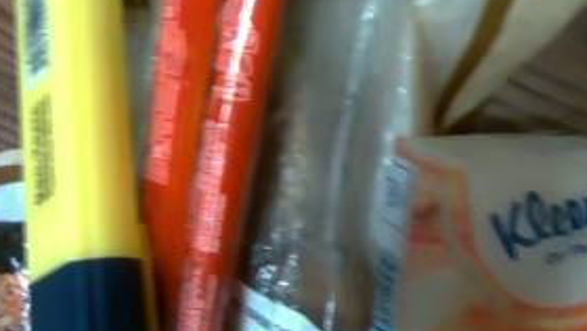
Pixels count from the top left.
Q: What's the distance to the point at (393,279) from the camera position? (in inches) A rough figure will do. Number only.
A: 4
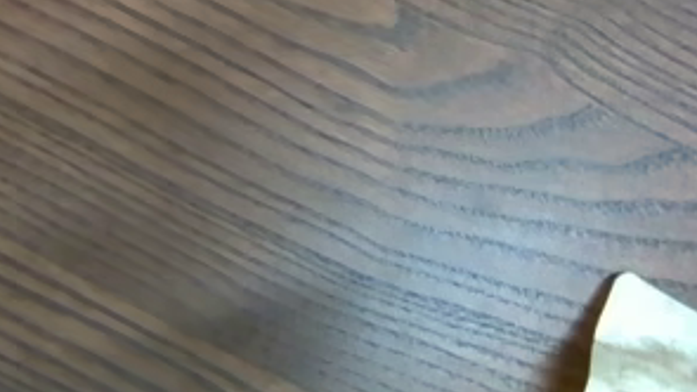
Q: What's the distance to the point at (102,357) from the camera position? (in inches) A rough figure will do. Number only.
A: 9
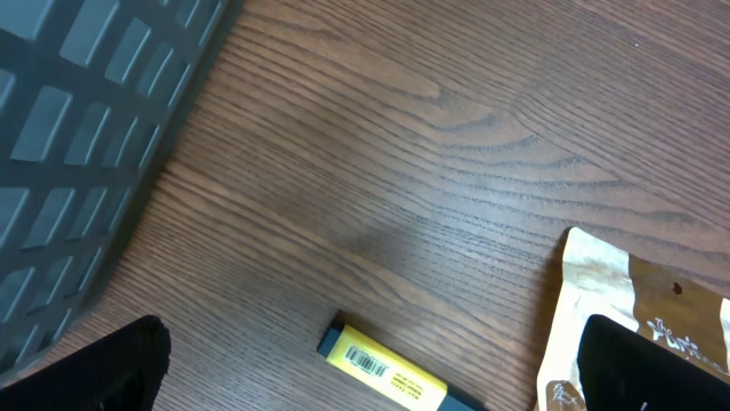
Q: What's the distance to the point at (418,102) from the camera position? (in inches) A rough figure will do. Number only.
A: 9
